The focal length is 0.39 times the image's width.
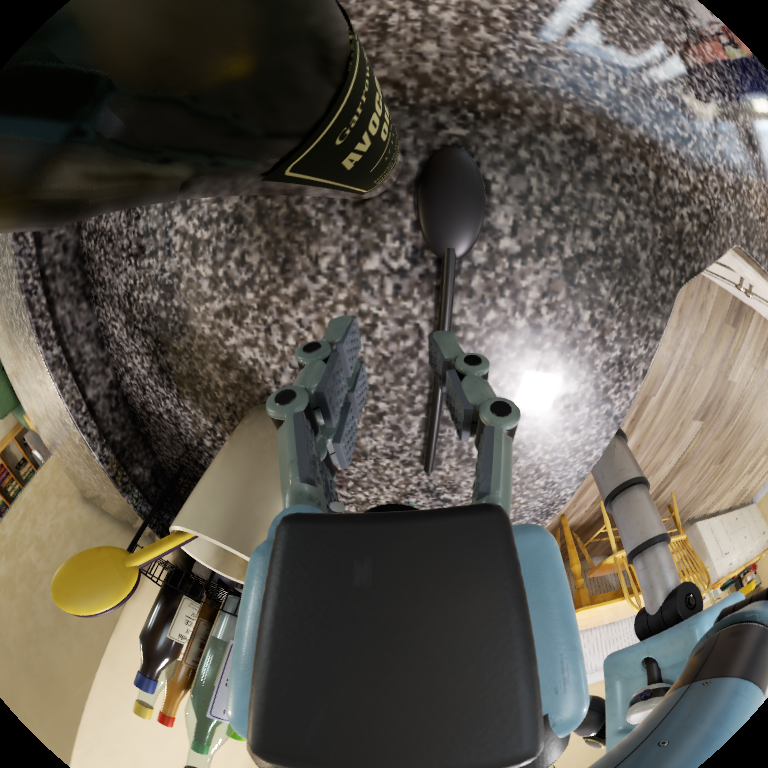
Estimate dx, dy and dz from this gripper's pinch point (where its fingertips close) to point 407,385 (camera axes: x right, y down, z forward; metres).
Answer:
(0.014, 0.013, 0.106)

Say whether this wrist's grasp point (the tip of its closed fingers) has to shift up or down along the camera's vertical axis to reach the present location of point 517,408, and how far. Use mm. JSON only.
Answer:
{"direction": "down", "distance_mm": 21}

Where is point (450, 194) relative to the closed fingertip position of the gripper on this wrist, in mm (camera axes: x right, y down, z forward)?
(35, -105, 11)

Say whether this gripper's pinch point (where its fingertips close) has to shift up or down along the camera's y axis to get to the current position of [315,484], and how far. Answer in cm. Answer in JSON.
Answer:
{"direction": "down", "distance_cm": 3.8}

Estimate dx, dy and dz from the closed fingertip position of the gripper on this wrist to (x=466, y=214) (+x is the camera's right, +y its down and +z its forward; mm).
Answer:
(46, -95, 17)

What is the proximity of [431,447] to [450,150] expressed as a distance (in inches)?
9.56

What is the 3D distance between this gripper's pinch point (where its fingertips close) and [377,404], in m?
0.125

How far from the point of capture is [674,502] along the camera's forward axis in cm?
152.7

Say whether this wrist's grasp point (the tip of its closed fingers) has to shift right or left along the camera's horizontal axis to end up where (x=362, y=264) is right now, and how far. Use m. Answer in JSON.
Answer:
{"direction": "left", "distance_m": 0.021}

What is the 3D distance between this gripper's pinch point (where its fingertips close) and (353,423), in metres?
0.038

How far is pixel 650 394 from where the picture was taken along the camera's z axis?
1.178 m

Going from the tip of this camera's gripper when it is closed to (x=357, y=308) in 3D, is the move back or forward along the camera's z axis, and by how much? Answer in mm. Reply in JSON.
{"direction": "forward", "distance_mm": 74}

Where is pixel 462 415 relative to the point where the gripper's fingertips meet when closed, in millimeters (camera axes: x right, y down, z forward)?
(22, 23, -41)

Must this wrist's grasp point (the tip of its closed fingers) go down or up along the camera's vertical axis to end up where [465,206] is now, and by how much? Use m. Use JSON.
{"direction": "up", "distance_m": 0.099}

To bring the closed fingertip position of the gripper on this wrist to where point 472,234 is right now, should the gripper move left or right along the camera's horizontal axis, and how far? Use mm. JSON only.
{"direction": "right", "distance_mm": 51}

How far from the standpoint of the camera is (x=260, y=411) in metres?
0.273

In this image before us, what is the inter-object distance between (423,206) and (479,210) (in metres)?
0.036

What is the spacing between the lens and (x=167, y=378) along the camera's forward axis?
0.287 m

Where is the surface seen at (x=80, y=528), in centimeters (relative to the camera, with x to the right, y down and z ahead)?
(-65.5, 31.2, 34.7)

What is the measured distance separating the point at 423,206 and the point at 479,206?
0.036 metres
